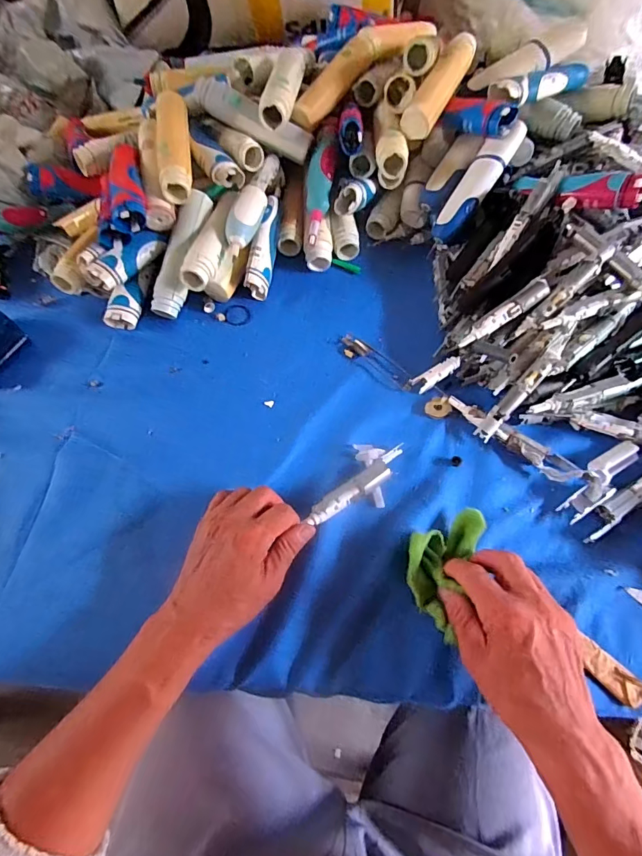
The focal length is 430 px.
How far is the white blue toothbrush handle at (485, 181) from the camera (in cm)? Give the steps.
Edge pixels: (518, 119), (439, 242)
Physical size ≈ 16.9 cm
Apparent size = √((518 − 439)² + (242 − 119)²) = 146 px
Depth = focal length × physical size ÷ apparent size = 430 × 16.9 ÷ 146 = 49.8 cm
